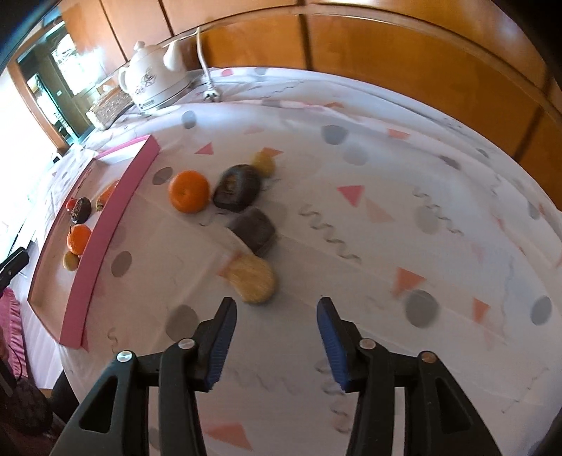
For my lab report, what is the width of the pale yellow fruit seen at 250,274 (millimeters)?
28
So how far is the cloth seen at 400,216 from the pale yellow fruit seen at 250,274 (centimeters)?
14.1
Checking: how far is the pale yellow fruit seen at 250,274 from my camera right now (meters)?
0.142
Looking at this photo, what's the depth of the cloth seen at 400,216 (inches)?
6.8
